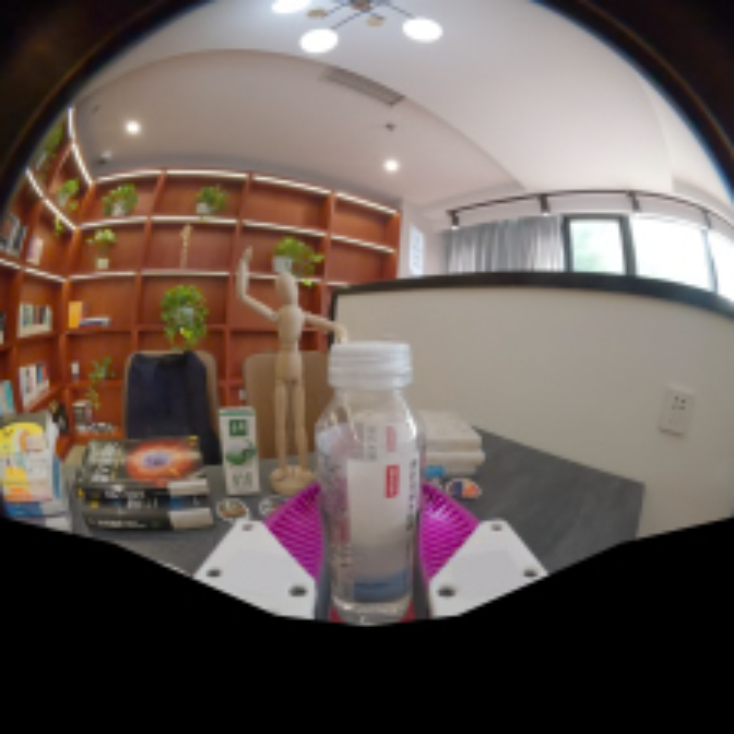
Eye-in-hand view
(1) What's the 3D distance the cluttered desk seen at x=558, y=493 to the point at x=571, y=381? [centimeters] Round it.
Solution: 26 cm
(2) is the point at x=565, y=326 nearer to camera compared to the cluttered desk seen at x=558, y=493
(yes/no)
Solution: no
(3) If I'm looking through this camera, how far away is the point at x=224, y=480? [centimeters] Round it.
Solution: 41 cm
